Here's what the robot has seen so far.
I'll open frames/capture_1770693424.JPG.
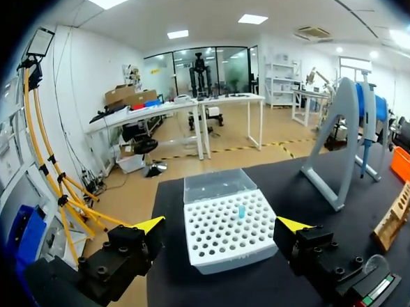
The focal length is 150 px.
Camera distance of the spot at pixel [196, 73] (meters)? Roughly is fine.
2.8 meters or so.
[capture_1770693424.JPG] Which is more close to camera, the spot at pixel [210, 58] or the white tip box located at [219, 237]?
Closer: the white tip box located at [219, 237]
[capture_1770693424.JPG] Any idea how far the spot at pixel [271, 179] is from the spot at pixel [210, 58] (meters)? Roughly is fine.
About 5.7 meters apart.
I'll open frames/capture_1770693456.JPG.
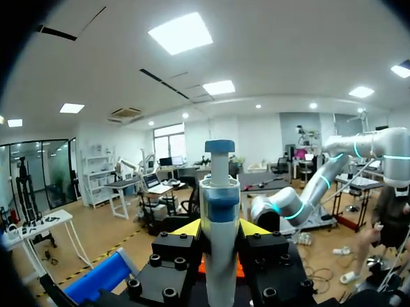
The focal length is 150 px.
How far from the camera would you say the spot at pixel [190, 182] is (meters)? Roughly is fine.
Somewhere near 5.3 meters.
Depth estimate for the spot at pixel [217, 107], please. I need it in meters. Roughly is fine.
Somewhere near 4.2 meters.
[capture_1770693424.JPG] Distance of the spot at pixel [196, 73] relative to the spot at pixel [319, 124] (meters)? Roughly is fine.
It comes to 2.8 meters.
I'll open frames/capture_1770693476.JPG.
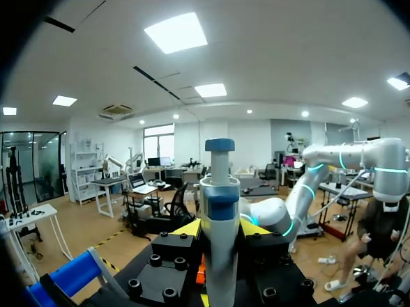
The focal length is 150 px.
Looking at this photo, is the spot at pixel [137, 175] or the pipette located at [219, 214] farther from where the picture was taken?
The more distant is the spot at pixel [137, 175].
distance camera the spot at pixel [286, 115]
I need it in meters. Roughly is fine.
Around 4.3 meters.
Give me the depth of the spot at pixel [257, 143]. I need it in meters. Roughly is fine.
The depth is 5.0 meters.
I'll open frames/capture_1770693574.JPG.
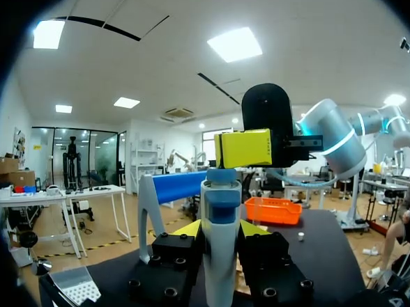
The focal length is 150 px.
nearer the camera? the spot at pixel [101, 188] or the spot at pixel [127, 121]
The spot at pixel [101, 188] is the nearer one.
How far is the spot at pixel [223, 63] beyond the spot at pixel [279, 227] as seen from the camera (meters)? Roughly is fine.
By about 1.6 meters.
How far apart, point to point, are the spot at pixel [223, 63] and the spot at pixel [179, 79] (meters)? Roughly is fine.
Estimated: 1.0 meters.
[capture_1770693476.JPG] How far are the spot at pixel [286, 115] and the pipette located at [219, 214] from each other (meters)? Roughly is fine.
I'd say 5.2 meters.
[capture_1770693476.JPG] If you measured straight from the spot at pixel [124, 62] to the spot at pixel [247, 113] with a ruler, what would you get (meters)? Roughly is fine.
Close to 3.9 meters.
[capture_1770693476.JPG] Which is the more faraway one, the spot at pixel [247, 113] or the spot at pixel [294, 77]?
The spot at pixel [247, 113], it's more distant.
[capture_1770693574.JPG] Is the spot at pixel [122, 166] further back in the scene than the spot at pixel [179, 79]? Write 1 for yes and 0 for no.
1
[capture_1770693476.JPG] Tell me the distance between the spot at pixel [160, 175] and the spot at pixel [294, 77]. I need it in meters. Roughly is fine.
About 5.1 meters, straight-line.
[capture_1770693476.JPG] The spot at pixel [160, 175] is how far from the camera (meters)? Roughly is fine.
Roughly 5.4 meters from the viewpoint.
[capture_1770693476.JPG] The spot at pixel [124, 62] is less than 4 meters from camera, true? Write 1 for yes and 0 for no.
1
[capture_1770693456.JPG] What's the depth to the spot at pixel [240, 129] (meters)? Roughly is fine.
The camera is 5.1 meters from the spot at pixel [240, 129].
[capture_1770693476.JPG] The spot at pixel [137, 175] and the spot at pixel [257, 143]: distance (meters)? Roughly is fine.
approx 4.1 meters
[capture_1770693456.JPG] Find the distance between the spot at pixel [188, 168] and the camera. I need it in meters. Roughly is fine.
Around 5.5 meters.
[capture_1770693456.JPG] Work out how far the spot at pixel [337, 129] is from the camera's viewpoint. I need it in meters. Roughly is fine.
Depth: 4.0 meters.
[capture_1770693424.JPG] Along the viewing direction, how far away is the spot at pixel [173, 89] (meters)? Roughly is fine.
Maybe 5.2 meters.
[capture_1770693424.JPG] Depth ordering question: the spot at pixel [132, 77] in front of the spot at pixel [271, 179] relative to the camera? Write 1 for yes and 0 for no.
0
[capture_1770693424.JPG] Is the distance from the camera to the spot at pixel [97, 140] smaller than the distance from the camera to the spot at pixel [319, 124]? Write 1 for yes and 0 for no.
1
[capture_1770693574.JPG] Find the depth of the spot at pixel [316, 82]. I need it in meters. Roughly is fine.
It's 2.1 meters away.
